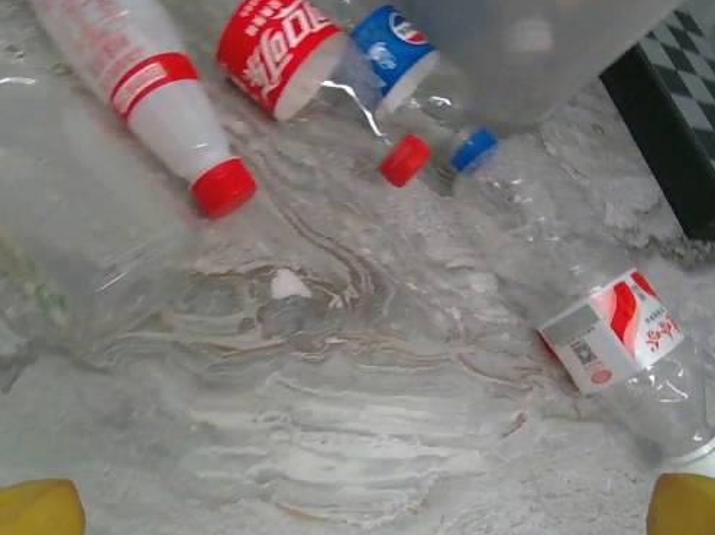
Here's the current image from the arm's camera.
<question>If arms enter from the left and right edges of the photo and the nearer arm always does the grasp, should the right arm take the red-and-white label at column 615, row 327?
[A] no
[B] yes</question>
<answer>[B]</answer>
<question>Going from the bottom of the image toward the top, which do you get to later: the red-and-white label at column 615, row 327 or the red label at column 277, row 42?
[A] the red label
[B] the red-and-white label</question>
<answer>[A]</answer>
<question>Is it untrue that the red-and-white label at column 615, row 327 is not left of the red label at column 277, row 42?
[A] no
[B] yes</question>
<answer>[A]</answer>
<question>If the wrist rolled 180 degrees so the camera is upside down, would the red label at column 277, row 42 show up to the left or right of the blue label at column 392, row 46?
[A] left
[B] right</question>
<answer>[B]</answer>
